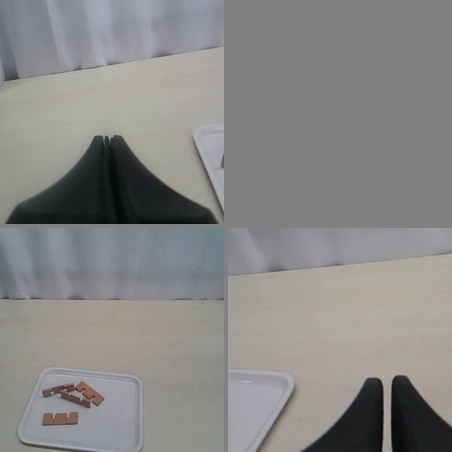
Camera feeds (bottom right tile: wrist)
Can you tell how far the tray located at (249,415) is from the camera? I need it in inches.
About 15.4in from the camera.
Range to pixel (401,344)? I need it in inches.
Close to 17.0in.
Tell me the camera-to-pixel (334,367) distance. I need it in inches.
16.8in or so.
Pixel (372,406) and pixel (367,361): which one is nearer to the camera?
Pixel (372,406), I think.
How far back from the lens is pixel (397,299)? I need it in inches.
It's roughly 21.1in from the lens.
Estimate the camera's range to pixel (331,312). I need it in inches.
Its depth is about 21.4in.
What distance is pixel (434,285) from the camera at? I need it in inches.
Roughly 21.5in.
